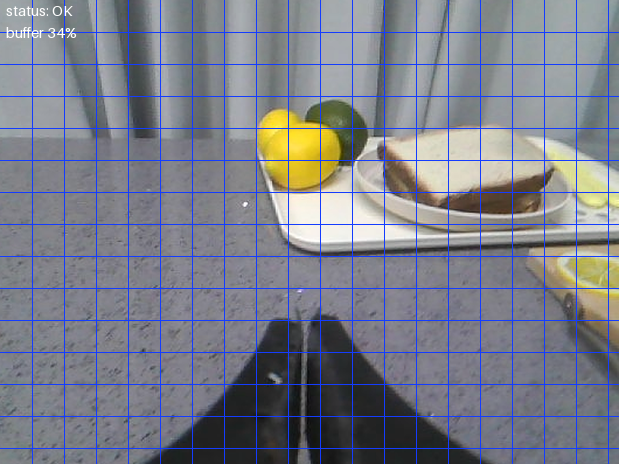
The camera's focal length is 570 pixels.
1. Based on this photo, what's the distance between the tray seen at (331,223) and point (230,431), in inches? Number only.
16.9
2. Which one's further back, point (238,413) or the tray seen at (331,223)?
tray seen at (331,223)
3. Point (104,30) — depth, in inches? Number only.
24.5
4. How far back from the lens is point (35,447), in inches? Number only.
10.7
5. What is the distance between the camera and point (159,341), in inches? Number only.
13.6
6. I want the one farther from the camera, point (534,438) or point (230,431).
point (534,438)
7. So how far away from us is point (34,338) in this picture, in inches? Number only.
13.6
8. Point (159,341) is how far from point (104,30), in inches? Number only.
16.5
